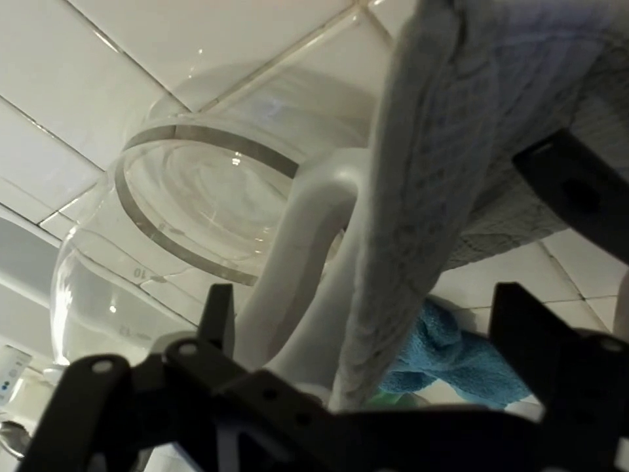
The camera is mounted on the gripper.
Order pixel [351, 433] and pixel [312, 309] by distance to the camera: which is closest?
pixel [351, 433]
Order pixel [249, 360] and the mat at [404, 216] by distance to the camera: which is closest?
the mat at [404, 216]
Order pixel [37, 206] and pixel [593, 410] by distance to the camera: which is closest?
pixel [593, 410]
